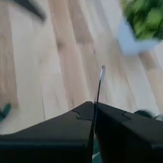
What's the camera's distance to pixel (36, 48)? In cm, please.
Roughly 32.9 centimeters.

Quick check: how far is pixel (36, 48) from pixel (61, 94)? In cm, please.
About 11.1 centimeters.

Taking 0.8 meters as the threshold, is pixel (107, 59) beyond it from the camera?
No.

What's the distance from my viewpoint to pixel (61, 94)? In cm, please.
I'd estimate 30.2 centimeters.

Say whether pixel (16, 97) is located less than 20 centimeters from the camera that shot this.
No.

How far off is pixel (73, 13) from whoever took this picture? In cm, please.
I'd estimate 37.7 centimeters.

